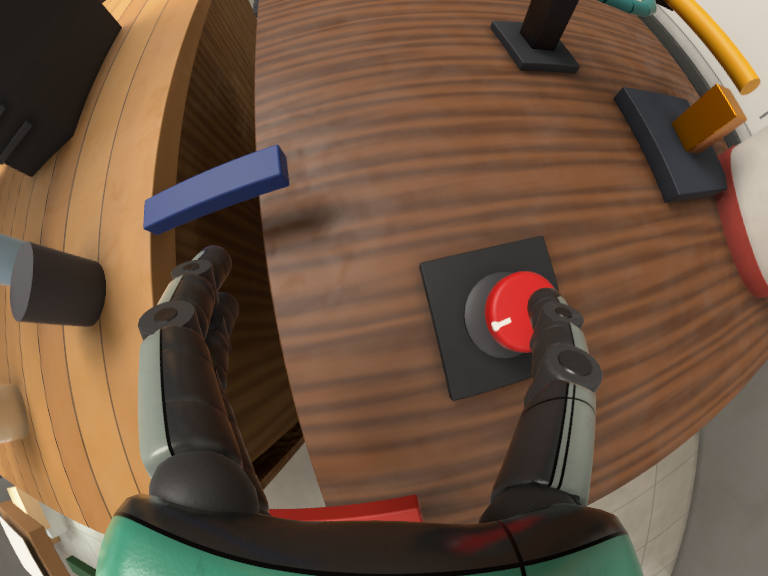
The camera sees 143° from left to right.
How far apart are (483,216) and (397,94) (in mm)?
155

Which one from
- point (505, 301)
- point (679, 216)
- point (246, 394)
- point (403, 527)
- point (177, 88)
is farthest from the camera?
point (246, 394)

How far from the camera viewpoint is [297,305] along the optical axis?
24.4 centimetres

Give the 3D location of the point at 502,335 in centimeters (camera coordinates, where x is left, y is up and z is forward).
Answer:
(-7.2, -2.9, 17.6)

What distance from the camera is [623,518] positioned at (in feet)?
2.737

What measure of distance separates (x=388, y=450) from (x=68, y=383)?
1.201 feet

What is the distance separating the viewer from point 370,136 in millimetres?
263

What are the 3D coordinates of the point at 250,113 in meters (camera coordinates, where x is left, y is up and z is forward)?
(0.354, 0.463, 0.669)

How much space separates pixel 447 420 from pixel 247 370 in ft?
1.135

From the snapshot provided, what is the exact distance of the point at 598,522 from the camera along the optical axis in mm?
27

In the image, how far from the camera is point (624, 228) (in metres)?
0.240

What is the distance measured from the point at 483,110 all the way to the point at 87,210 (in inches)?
17.97

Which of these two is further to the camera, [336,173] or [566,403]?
[336,173]

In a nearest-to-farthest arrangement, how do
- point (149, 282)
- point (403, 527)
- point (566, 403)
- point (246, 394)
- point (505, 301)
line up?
point (403, 527) < point (566, 403) < point (505, 301) < point (149, 282) < point (246, 394)

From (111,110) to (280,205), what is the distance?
1.093 ft

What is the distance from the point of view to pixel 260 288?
1.897 feet

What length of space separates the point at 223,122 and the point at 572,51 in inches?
24.73

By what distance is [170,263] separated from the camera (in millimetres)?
245

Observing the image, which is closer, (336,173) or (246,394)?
(336,173)

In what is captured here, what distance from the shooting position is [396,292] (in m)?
0.242

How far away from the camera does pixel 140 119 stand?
24.2 cm

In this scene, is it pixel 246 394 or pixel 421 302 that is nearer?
pixel 421 302

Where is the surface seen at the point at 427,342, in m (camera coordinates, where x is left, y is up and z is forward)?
(-0.034, -0.043, 0.236)
